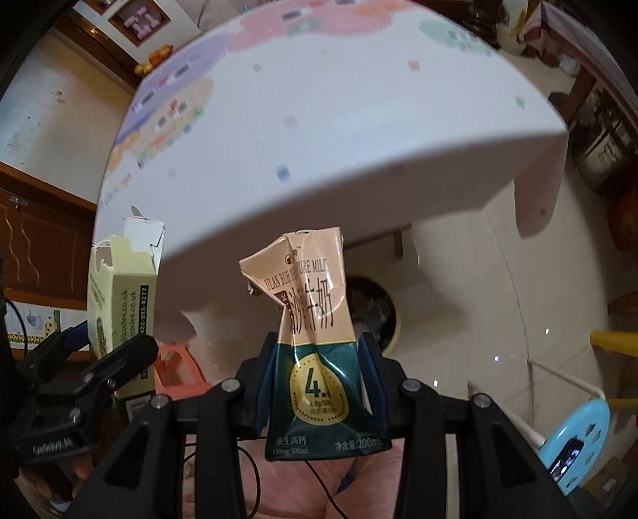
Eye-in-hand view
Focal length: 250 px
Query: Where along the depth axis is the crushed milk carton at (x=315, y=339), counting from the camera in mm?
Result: Relative to the camera, the crushed milk carton at (x=315, y=339) sits at a depth of 97 millimeters.
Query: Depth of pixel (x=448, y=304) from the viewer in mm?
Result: Pixel (x=448, y=304) has a depth from the camera of 716 millimeters.
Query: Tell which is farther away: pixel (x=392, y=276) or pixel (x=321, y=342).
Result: Of the pair pixel (x=392, y=276) and pixel (x=321, y=342), the one farther out is pixel (x=392, y=276).
